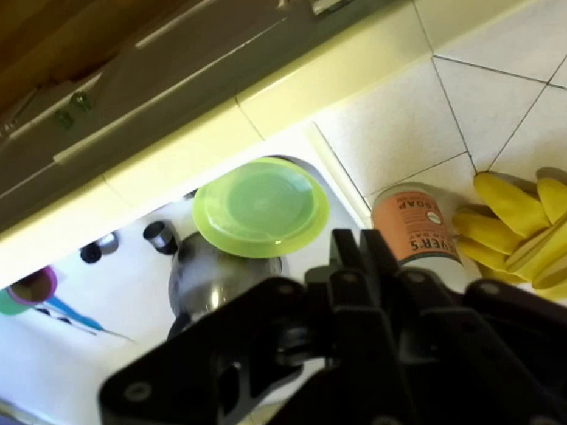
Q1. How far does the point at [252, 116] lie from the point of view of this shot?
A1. Approximately 384 mm.

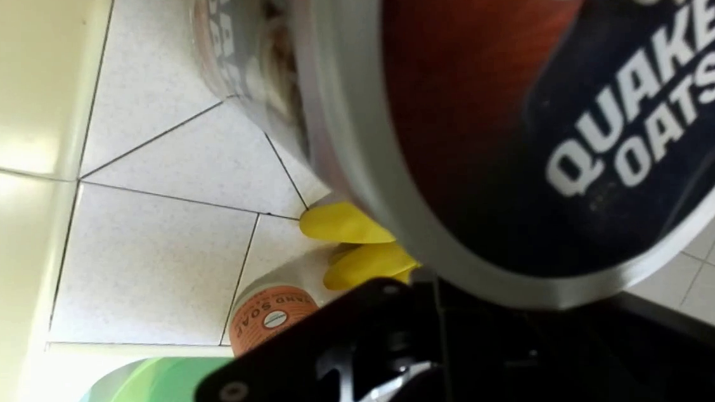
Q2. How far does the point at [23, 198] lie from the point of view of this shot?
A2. Approximately 258 mm.

